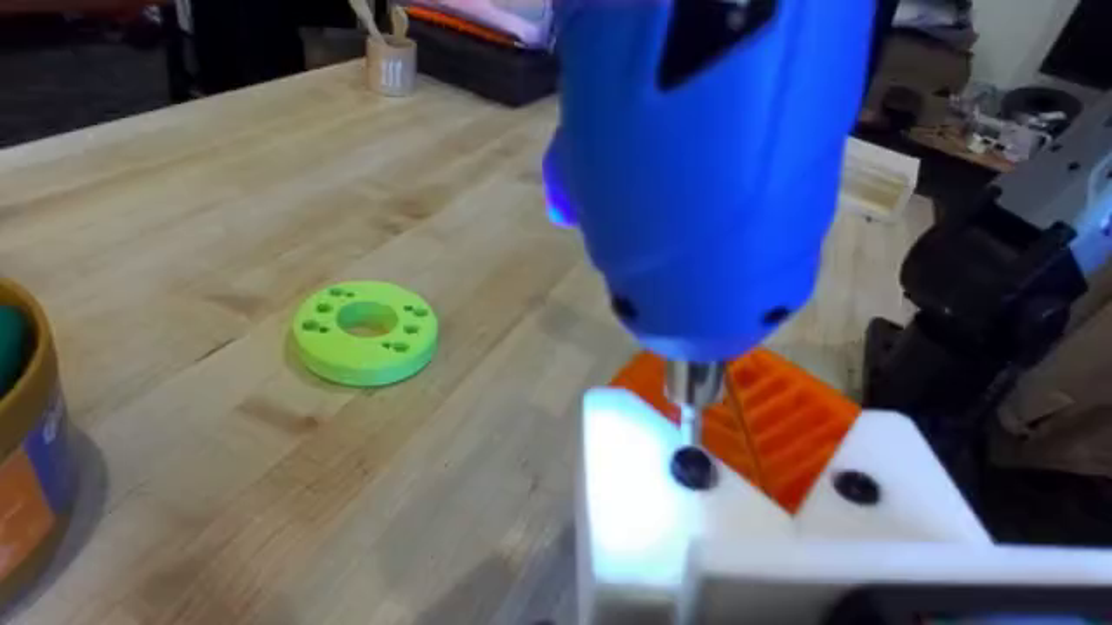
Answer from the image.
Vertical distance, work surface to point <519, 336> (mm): 0
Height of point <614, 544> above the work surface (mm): 219
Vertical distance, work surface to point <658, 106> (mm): 263
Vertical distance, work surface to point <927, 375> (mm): 54
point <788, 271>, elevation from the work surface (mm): 241
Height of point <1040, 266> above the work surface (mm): 148
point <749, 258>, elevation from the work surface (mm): 244
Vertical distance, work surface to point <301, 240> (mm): 0
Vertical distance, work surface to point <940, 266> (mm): 122
